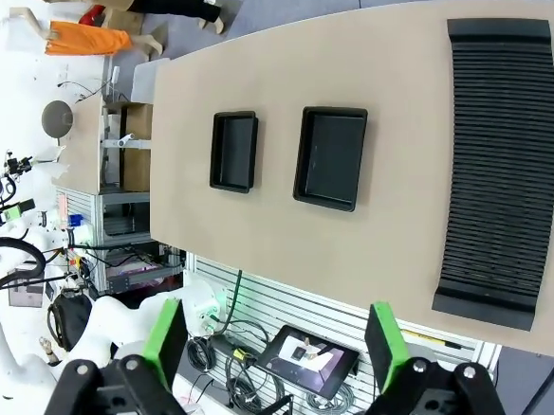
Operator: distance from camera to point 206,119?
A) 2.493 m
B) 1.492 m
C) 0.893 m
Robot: C
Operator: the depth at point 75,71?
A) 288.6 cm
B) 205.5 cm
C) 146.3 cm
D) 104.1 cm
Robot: A
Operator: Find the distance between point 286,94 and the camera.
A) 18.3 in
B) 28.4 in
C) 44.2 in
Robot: B
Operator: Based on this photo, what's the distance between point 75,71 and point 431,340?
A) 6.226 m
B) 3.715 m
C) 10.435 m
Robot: B
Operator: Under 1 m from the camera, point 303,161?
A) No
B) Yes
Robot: B
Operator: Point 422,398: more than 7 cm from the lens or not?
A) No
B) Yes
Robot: B
